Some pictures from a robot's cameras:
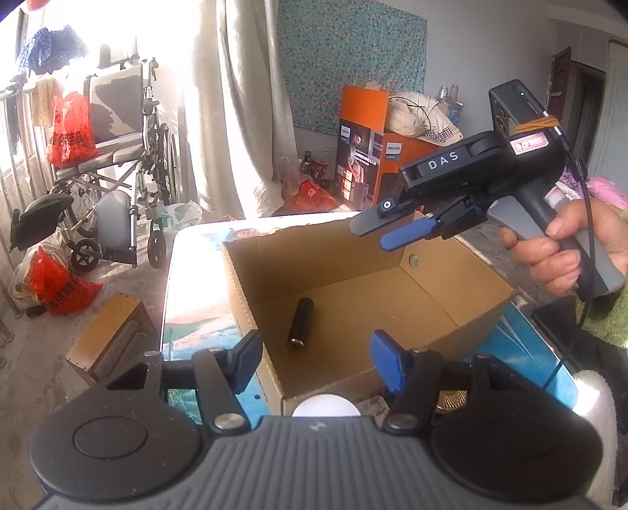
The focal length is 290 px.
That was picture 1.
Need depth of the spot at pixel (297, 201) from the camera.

1632 millimeters

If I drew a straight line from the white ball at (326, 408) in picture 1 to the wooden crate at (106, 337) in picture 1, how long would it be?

789 millimeters

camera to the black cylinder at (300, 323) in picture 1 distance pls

380 millimeters

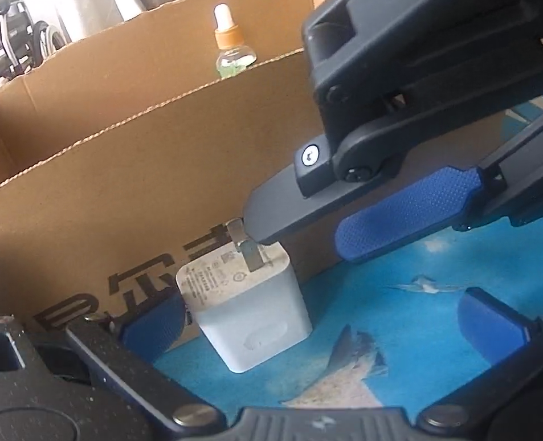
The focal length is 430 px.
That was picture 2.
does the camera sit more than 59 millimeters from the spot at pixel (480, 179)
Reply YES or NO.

YES

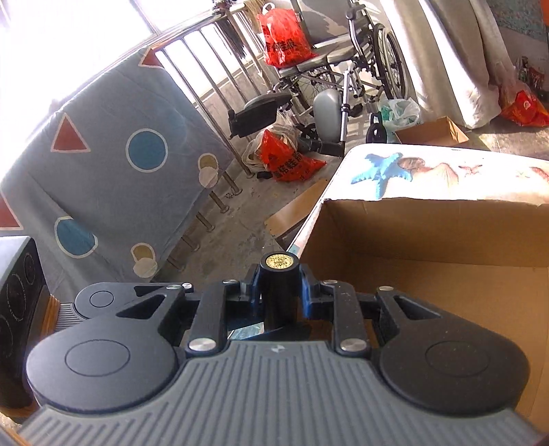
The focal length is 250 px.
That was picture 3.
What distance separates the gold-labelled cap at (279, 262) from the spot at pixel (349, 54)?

1223 millimeters

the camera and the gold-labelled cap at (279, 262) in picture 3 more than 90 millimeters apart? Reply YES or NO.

YES

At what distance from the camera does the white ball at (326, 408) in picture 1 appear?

191 millimeters

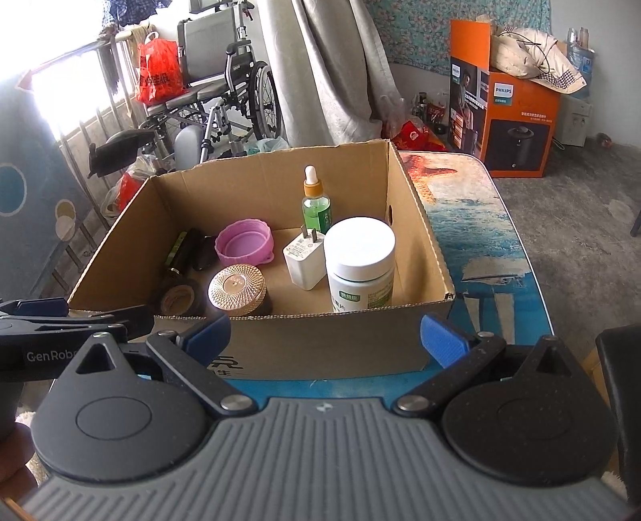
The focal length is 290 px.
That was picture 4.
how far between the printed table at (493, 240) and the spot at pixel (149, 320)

387 millimeters

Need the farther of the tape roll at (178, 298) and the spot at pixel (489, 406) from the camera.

The tape roll at (178, 298)

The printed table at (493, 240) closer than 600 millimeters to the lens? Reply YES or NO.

YES

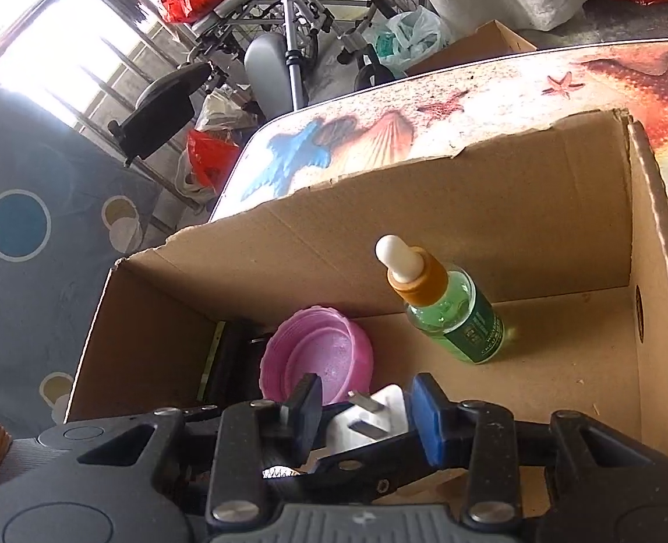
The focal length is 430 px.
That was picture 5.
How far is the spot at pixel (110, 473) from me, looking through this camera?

63 millimeters

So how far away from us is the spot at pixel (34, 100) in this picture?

1110 millimeters

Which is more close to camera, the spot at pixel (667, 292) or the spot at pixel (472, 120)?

The spot at pixel (667, 292)

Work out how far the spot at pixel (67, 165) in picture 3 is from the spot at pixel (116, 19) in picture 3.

1022 millimeters

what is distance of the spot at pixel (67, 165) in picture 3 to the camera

841 millimeters

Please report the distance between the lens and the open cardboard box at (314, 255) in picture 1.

426 millimeters

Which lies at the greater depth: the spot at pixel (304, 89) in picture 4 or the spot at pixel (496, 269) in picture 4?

The spot at pixel (304, 89) in picture 4

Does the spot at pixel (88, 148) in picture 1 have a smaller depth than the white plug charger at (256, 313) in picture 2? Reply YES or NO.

NO

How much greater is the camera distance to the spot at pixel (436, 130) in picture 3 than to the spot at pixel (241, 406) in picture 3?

1008 millimeters

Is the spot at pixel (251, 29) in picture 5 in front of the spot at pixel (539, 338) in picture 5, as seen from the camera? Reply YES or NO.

NO

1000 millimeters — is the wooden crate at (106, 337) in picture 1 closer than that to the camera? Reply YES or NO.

YES

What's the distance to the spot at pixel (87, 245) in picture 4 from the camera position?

1260 millimeters

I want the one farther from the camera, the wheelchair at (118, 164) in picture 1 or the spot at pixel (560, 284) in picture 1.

The wheelchair at (118, 164) in picture 1

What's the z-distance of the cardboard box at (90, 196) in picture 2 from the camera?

161 millimeters

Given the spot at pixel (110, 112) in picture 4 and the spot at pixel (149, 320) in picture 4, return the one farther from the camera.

The spot at pixel (110, 112) in picture 4

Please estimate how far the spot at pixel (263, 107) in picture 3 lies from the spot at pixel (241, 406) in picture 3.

1078 millimeters

